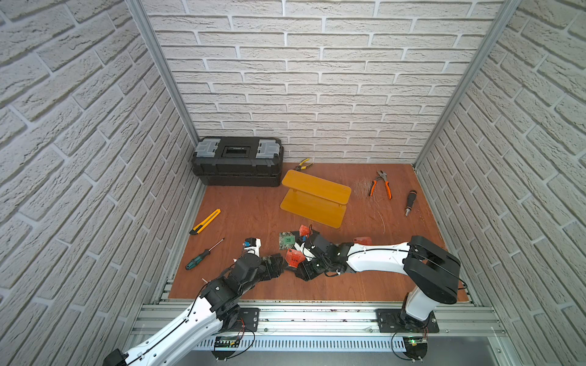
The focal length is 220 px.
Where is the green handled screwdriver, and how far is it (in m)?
(194, 262), 0.858 m
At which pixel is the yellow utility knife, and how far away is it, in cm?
(197, 229), 96.1 cm
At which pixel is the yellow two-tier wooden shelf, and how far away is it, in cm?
(309, 196), 94.2 cm
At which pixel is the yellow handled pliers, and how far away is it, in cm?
(299, 167), 121.2 cm
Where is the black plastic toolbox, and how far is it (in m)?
(226, 160), 1.007 m
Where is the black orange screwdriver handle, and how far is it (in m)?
(412, 196), 1.078 m
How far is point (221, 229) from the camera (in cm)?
97.5
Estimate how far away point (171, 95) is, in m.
0.927
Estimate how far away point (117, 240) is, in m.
0.663
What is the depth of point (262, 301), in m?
0.819
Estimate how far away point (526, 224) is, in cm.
66.2
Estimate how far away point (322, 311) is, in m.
0.787
